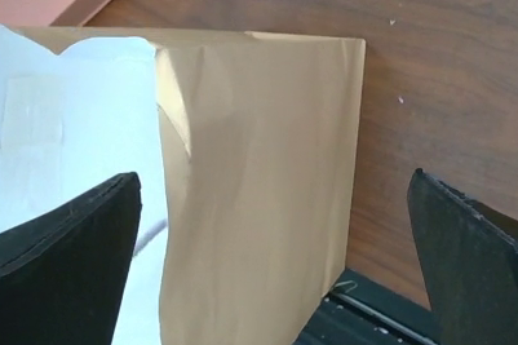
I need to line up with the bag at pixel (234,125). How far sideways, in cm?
2 cm left
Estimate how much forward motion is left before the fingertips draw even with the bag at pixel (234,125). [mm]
64 mm
